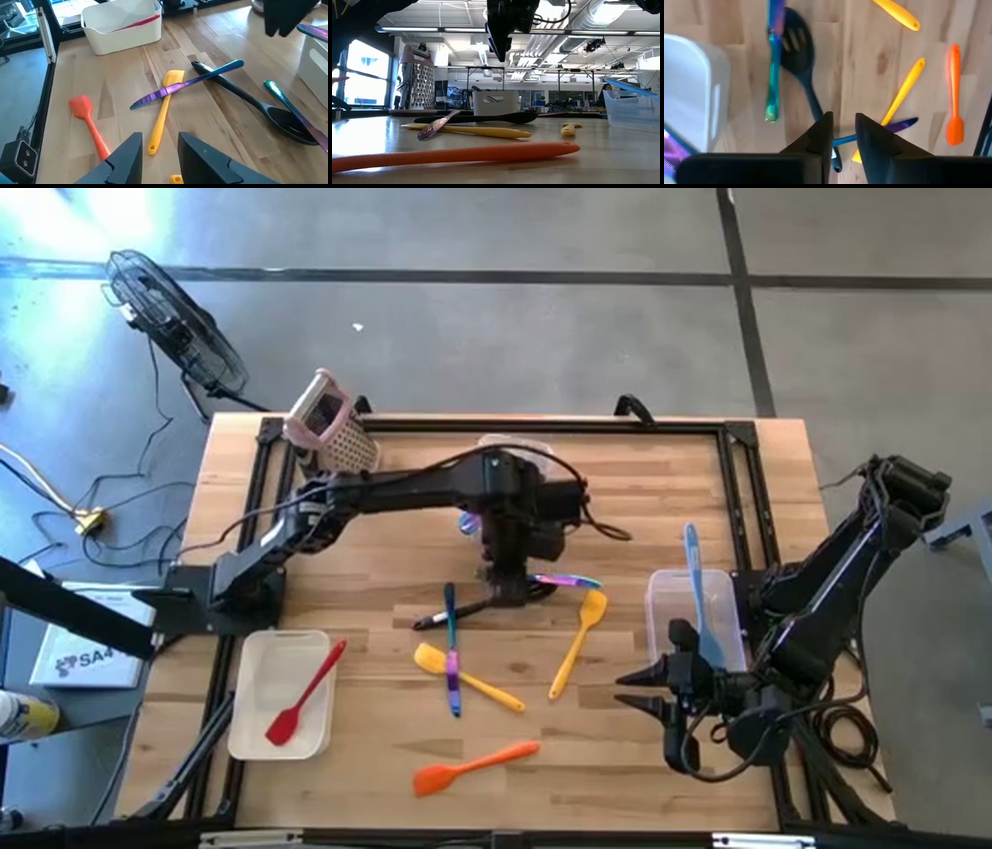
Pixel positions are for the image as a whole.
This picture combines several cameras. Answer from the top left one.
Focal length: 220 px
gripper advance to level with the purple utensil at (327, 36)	26.2 cm
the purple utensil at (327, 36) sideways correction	28.3 cm to the right
